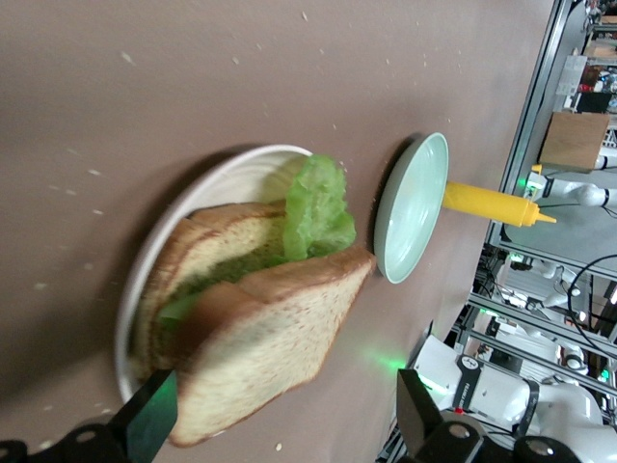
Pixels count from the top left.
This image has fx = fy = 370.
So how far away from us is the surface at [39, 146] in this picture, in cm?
~14.0 centimeters
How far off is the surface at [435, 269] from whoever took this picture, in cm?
~82.7 centimeters
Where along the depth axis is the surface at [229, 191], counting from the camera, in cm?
~22.0 centimeters
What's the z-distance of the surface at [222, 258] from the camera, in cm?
~20.5 centimeters
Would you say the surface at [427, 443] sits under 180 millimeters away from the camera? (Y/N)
Y
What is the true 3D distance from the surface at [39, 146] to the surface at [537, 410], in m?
~1.020 meters
